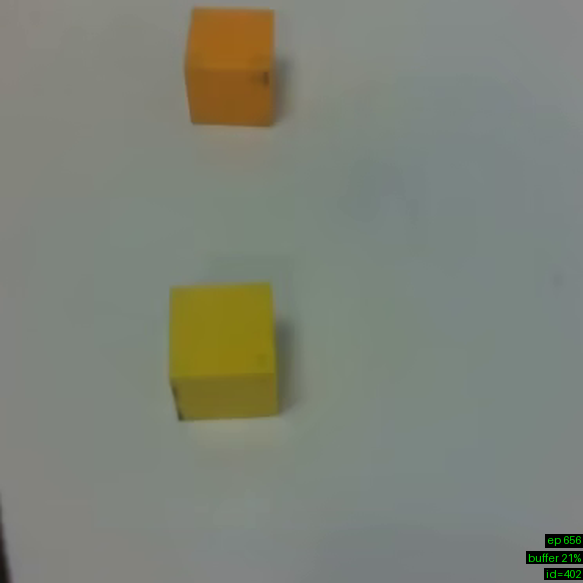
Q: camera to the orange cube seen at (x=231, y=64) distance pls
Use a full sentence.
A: The orange cube seen at (x=231, y=64) sits 16.3 in from the camera.
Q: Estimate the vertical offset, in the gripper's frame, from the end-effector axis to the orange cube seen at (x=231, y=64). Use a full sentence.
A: In the gripper's frame, the orange cube seen at (x=231, y=64) sits relative to its pointing line, up or down, at 0.8 in up.
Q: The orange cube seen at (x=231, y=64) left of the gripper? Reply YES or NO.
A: YES
